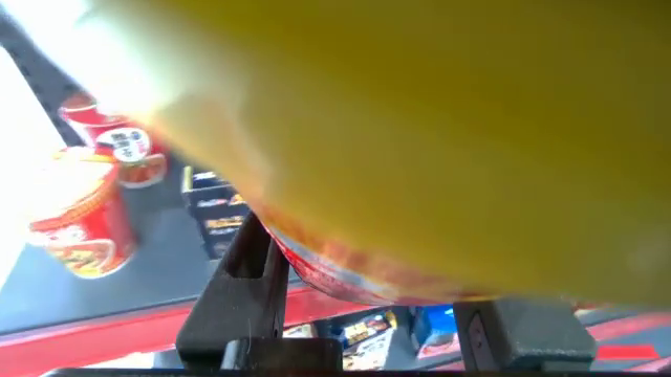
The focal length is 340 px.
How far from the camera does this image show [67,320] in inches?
12.07

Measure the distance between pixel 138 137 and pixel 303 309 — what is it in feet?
0.883

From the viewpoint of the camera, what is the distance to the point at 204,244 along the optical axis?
341 mm

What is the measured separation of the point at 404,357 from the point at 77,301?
58.5 cm

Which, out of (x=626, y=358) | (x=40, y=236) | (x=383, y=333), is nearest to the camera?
(x=40, y=236)

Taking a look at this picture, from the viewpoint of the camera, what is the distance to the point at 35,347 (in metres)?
0.298

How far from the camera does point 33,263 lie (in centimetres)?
34.4

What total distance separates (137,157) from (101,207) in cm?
11.8

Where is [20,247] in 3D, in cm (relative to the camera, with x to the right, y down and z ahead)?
(-33.1, 5.8, 35.6)

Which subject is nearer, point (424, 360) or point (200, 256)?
point (200, 256)

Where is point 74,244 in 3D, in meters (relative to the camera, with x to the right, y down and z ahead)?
(-0.227, 0.045, 0.295)

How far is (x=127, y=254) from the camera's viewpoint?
1.146ft

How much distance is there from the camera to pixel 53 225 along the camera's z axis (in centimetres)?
27.4

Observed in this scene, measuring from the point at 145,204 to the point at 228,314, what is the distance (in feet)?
1.299

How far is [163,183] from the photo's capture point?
1.437ft

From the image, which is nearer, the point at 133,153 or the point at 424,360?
the point at 133,153

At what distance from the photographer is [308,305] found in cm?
35.3

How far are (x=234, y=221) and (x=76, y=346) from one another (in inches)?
7.07

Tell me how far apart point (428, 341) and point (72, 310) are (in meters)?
0.567

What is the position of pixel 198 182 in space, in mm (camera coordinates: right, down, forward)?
(-118, -9, 298)

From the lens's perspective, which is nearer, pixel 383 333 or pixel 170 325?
pixel 170 325

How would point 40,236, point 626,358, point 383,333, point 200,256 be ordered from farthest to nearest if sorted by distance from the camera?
1. point 626,358
2. point 383,333
3. point 200,256
4. point 40,236

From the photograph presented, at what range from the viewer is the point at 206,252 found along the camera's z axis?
366mm
